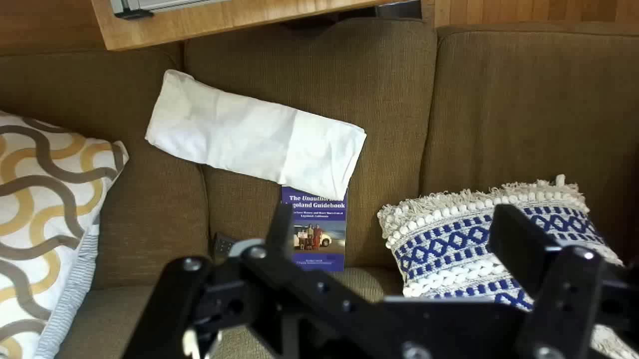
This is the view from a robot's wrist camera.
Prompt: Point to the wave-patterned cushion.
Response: <55, 194>

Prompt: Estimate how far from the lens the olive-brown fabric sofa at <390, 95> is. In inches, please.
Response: 30.9

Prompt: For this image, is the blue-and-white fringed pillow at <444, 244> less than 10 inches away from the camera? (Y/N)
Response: N.

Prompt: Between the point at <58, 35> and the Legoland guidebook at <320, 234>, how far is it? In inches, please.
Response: 29.4

